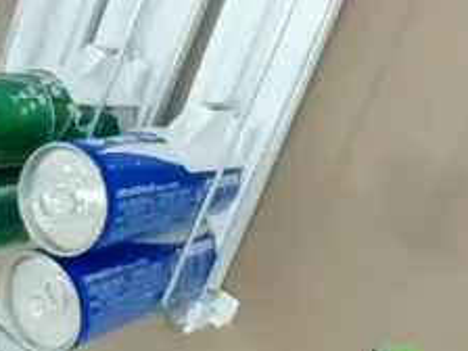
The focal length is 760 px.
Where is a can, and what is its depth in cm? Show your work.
Position in the image: (90, 195)
Endpoints: (110, 139), (124, 240)
Size in the image = √((124 − 110)² + (240 − 139)²) = 102 px
Physical size ≈ 4.7 cm
Depth = focal length × physical size ÷ size in the image = 760 × 4.7 ÷ 102 = 35.0 cm
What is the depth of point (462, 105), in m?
0.38
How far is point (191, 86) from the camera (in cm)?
45.0
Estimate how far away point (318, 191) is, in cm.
42.7
